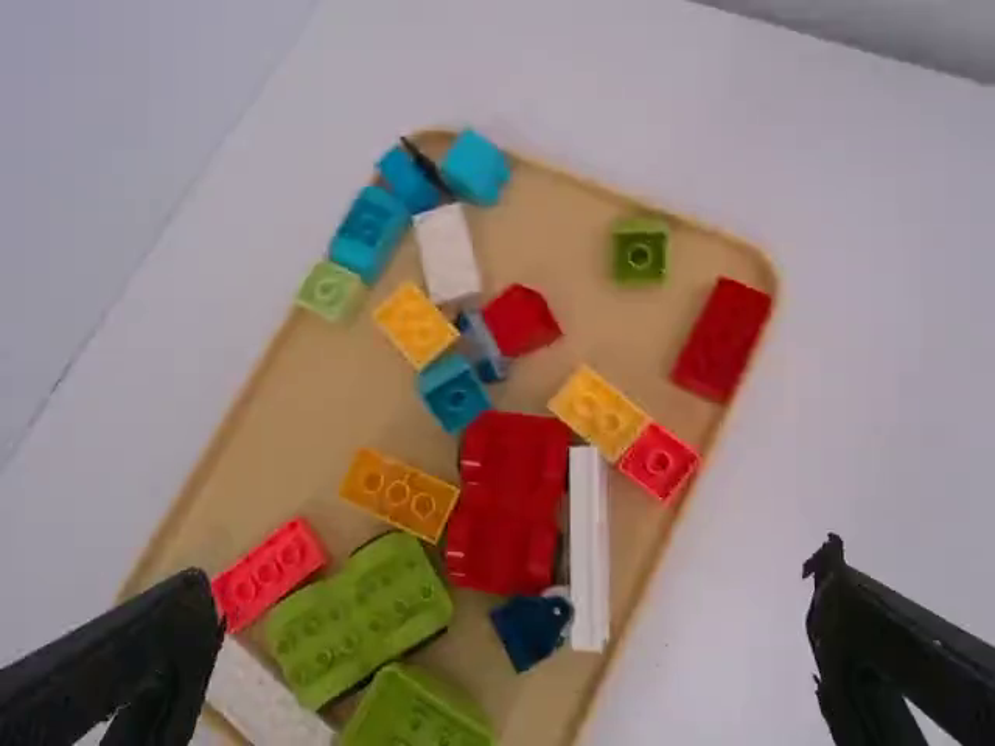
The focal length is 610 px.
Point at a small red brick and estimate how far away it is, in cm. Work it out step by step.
Pixel: (658, 460)
Opposite edges: (633, 442), (686, 482)
Size in pixels = √((686 − 633)² + (482 − 442)²) = 66 px
Actual size ≈ 3.4 cm
Depth = focal length × actual size / size in pixels = 610 × 3.4 / 66 = 31.4 cm
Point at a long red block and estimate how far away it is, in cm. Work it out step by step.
Pixel: (722, 336)
Opposite edges: (696, 394), (747, 287)
Size in pixels = √((747 − 696)² + (394 − 287)²) = 119 px
Actual size ≈ 6.6 cm
Depth = focal length × actual size / size in pixels = 610 × 6.6 / 119 = 33.8 cm
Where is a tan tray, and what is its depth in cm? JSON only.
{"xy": [349, 412], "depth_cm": 37.5}
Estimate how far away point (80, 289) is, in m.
0.41
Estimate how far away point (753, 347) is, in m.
0.33
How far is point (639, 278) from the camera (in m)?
0.36
